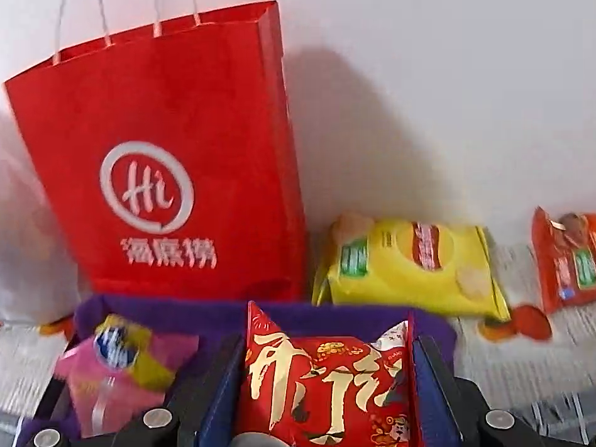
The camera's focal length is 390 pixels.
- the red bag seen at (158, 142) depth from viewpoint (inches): 9.7
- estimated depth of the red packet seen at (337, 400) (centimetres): 9.3
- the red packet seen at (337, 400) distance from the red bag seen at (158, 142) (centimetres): 22.6
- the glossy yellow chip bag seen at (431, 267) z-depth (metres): 0.361
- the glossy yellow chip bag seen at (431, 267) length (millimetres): 168
